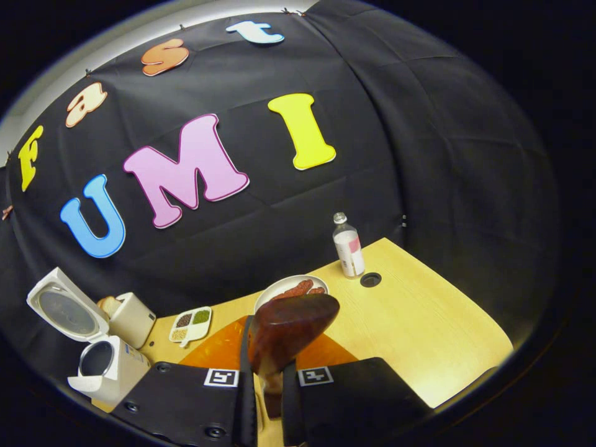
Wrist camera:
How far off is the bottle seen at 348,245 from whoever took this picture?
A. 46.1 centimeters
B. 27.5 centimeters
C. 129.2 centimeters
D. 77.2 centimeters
A.
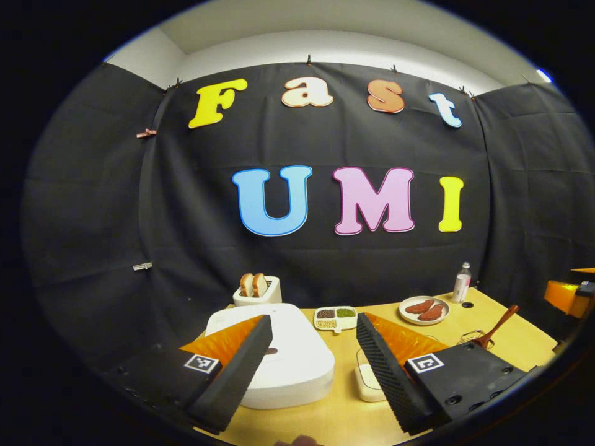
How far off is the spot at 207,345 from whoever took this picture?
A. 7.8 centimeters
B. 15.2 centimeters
A.
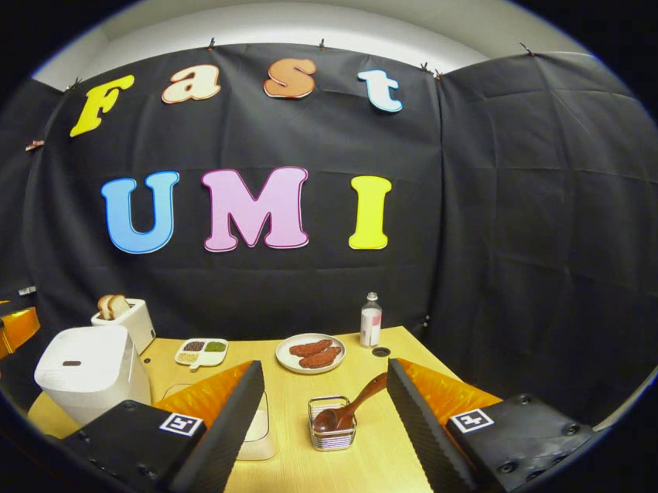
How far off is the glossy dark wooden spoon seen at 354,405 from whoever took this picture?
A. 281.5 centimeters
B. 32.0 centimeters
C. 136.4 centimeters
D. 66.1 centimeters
B.
